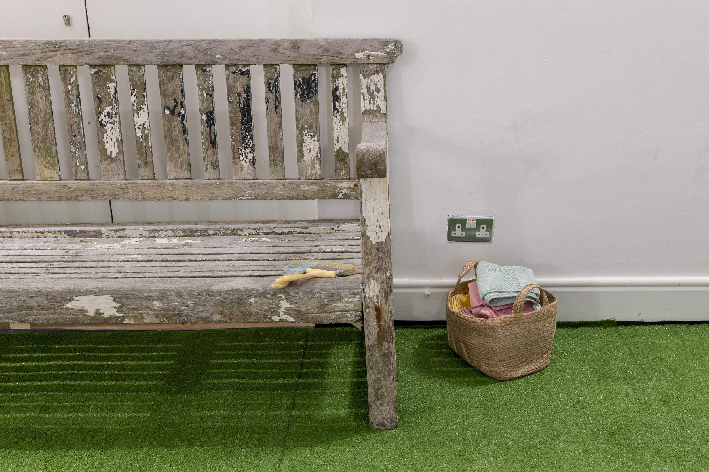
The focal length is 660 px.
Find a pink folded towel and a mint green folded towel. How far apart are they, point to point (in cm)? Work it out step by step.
Pink folded towel: at (487, 308), depth ≈ 181.8 cm
Mint green folded towel: at (504, 284), depth ≈ 182.8 cm
Difference across the image ≈ 8.4 cm
Depth difference = 182.8 − 181.8 = 1.0 cm
Distance = √(difference across the image² + depth difference²) = √(8.4² + 1.0²) = 8.5 cm
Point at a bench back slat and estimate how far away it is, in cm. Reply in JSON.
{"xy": [141, 121], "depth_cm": 181.7}
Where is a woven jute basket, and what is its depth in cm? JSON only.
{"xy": [504, 335], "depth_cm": 174.2}
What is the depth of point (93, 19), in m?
1.938
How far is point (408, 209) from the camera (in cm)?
201.4
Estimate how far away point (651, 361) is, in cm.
187.4
